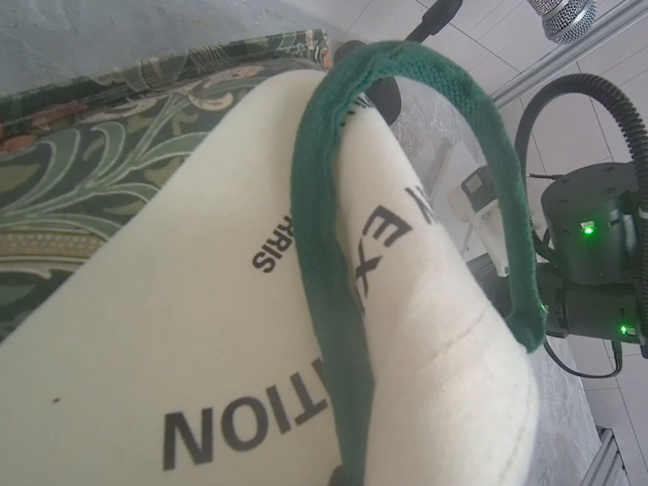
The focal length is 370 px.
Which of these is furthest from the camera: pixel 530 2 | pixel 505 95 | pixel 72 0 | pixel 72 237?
pixel 505 95

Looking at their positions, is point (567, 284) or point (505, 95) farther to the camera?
point (505, 95)

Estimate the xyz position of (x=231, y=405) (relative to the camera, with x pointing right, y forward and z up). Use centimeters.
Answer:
(-2.7, 11.4, -4.7)

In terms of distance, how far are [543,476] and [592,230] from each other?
44.8 centimetres

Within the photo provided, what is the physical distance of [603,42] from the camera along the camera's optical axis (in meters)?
0.687

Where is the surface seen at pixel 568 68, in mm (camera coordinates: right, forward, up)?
(520, 743, 344)

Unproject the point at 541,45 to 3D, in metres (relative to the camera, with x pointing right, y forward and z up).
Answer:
(0.437, 0.709, 0.368)

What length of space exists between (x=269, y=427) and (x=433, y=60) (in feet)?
0.364

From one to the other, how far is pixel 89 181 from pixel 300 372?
0.107 meters

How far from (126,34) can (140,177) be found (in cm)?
24.0

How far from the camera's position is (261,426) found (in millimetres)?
104

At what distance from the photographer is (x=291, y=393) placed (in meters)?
0.110

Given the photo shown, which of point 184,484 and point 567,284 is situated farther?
point 567,284

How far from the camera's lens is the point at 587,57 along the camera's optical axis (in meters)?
0.714

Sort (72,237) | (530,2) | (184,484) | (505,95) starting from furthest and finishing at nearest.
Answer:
(505,95), (530,2), (72,237), (184,484)

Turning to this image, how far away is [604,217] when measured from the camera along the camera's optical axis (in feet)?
0.775

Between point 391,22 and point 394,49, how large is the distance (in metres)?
0.519

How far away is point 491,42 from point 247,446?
764 millimetres

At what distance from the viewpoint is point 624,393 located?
0.709 meters

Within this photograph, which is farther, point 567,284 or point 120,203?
point 567,284

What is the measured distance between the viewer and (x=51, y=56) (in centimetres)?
28.9

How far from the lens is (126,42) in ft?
1.071

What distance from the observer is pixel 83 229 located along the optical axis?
0.140m
